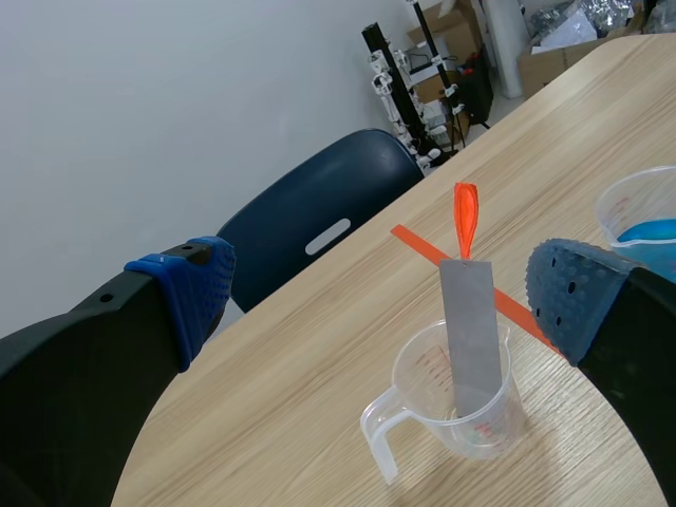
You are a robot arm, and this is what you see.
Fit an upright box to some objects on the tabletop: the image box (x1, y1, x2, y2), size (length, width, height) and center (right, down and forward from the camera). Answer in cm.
clear plastic measuring cup: [361, 321, 525, 484], [11.8, 9.1, 8.6], [8.8, 13.3, 32.4] cm

